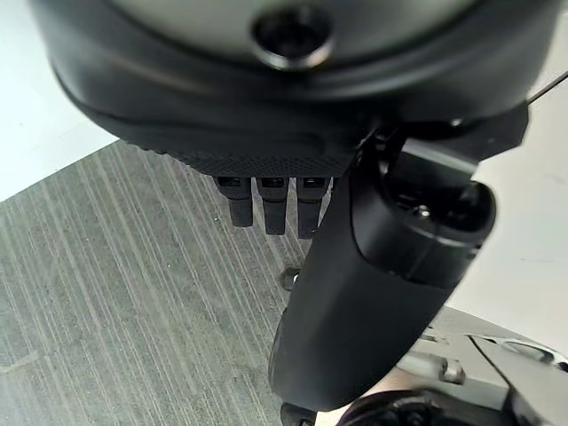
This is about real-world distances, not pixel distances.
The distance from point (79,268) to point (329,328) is 82.7 cm.
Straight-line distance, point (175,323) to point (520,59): 75.5 cm.
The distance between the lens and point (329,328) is 7.3 cm.
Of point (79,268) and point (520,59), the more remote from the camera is point (79,268).
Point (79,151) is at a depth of 65.9 cm.
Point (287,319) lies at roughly 8.9 cm from the camera.
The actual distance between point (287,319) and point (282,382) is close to 3.0 cm.
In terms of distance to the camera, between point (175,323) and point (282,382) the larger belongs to point (175,323).
